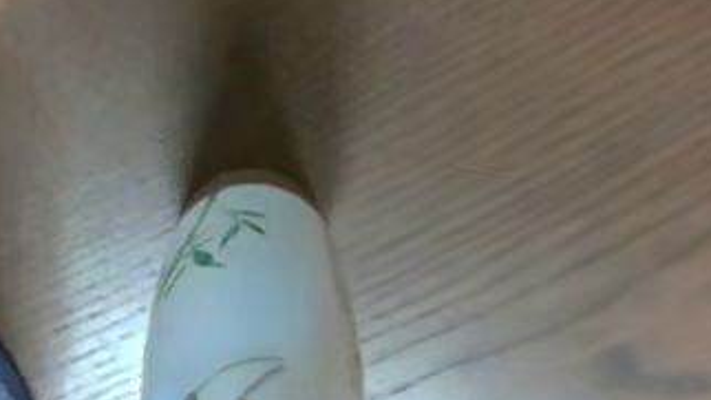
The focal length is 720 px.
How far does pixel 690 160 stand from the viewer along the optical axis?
0.247m

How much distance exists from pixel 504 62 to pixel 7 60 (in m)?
0.148

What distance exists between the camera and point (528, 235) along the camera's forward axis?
0.805ft

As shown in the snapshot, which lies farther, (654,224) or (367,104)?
(654,224)

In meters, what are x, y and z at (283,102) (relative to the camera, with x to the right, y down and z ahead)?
(-0.022, -0.029, 0.221)

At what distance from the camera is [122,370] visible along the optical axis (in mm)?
235

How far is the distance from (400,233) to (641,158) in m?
0.080

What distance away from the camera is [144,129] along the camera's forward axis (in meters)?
0.216

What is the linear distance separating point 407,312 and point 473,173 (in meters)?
0.051

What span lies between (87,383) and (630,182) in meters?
0.193

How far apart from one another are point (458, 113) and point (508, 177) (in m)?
0.027

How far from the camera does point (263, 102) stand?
0.220 m

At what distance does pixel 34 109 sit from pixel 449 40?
12.6cm

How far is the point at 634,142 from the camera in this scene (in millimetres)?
243

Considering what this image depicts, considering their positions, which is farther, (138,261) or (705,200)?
(705,200)

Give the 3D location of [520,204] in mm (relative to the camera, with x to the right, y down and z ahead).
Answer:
(52, 2, 242)

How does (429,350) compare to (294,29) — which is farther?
(429,350)

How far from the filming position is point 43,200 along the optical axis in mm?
216

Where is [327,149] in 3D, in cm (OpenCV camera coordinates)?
(-0.9, -1.5, 22.7)

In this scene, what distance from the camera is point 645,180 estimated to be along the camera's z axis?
24.7 centimetres

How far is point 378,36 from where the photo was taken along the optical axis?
0.725 ft
